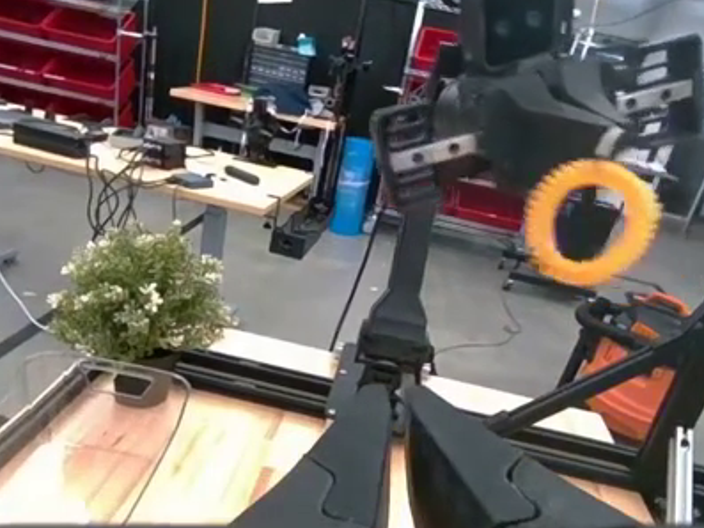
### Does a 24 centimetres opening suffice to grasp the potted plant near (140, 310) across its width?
yes

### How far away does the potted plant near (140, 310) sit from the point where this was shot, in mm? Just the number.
609

